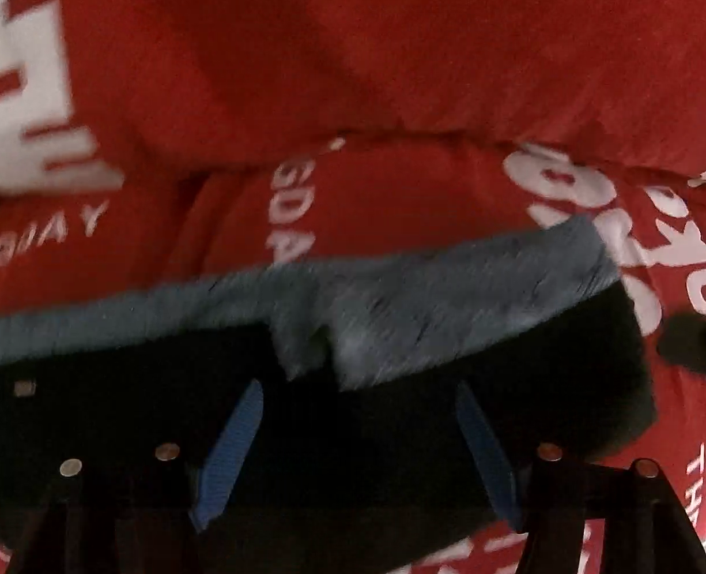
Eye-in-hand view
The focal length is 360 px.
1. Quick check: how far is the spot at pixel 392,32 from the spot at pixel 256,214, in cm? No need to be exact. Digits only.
17
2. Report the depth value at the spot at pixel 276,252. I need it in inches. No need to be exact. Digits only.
10
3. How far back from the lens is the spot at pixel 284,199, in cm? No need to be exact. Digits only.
27
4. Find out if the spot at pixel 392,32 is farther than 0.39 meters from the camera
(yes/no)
no
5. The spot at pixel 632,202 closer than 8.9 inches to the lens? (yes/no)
no
